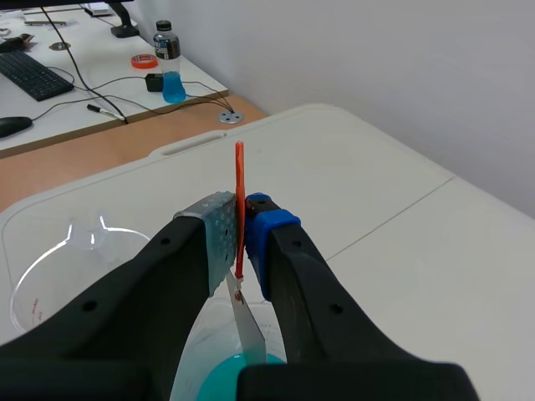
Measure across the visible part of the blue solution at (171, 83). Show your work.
Real size ≈ 8.4 cm
Endpoints: (170, 72), (175, 102)
Size in the image = √((175 - 170)² + (102 - 72)²) = 30 px
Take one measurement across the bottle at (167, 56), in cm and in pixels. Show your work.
Real size ≈ 21.9 cm
Endpoints: (163, 20), (174, 102)
Size in the image = √((174 - 163)² + (102 - 20)²) = 83 px
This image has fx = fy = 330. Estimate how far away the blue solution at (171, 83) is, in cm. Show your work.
Depth = focal length · real size / size in the image = 330 · 8.4 / 30 = 92.4 cm
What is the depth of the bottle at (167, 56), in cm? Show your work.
Depth = focal length · real size / size in the image = 330 · 21.9 / 83 = 87.1 cm
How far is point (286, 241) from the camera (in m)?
0.09
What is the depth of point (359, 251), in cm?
36.5
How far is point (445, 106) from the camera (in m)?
0.56
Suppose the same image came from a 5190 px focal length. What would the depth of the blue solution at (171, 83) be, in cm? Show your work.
Depth = focal length · real size / size in the image = 5190 · 8.4 / 30 = 1453.2 cm
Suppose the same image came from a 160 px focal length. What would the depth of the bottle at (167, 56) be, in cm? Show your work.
Depth = focal length · real size / size in the image = 160 · 21.9 / 83 = 42.2 cm
